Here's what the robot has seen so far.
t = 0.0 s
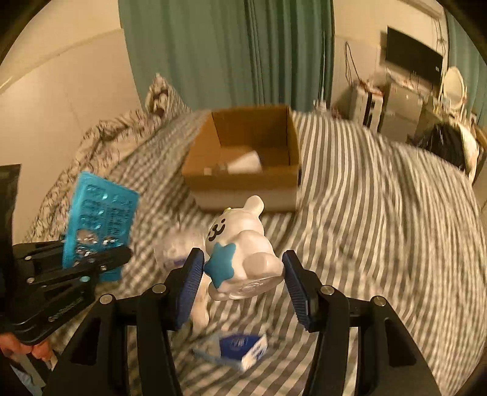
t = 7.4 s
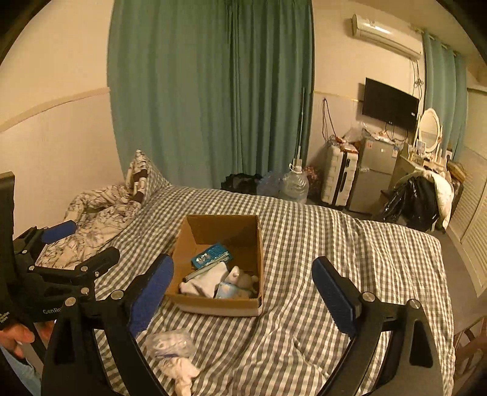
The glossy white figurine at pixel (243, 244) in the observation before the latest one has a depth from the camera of 107 millimeters.
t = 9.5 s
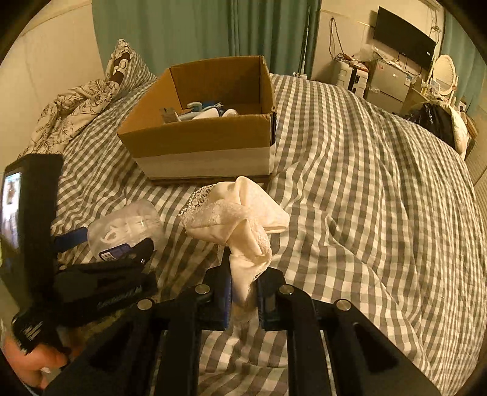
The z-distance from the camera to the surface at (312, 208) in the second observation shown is 646 millimeters.
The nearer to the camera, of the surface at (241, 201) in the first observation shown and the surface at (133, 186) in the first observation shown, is the surface at (241, 201) in the first observation shown.
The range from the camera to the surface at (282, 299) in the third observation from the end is 222 millimeters.
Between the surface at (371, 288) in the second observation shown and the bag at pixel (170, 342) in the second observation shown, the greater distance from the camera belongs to the surface at (371, 288) in the second observation shown.
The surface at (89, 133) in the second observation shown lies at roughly 535 millimeters from the camera.
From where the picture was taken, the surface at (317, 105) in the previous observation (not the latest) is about 1719 millimeters away.
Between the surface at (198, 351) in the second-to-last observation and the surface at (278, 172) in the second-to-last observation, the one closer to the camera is the surface at (198, 351) in the second-to-last observation.
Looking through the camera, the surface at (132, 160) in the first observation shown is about 477 millimeters away.
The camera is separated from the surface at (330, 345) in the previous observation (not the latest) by 283 millimeters.
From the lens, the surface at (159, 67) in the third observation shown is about 850 millimeters away.
